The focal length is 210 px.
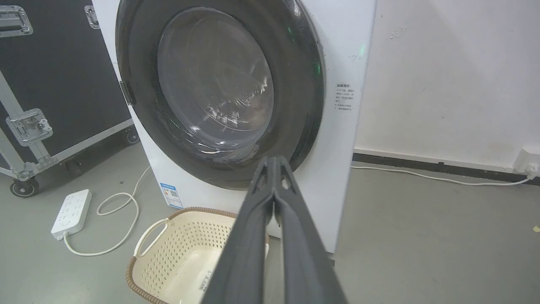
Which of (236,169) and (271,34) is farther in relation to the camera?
(236,169)

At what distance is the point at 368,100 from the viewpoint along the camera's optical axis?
2.779 ft

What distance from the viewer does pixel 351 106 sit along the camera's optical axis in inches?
14.31

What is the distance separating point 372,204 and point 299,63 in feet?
2.144

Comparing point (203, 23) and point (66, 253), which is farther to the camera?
point (66, 253)

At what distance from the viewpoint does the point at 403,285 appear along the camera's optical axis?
0.521m

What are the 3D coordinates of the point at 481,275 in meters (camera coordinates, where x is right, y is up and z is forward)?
(0.578, -0.339, 0.517)

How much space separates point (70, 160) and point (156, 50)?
96.1 centimetres

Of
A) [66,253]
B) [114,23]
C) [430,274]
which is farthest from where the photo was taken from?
[66,253]

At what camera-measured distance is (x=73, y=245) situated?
68.3cm

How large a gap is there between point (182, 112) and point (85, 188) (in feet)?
2.698

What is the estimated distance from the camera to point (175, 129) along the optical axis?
0.540 m

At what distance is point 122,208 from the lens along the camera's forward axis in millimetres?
835

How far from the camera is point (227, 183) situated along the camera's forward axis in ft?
1.704

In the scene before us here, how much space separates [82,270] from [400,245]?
3.231ft

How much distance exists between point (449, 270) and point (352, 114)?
55.4cm

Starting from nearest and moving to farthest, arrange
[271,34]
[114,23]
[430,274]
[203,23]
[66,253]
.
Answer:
[271,34] < [203,23] < [114,23] < [430,274] < [66,253]

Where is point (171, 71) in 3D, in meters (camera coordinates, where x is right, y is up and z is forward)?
(-0.238, 0.194, 0.504)

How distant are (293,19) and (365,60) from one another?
12.8 cm

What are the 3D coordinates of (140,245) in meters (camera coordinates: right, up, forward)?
(-0.307, -0.228, 0.486)

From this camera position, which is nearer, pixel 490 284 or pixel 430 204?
pixel 490 284

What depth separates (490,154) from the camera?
2.581 ft

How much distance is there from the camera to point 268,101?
45.4 cm
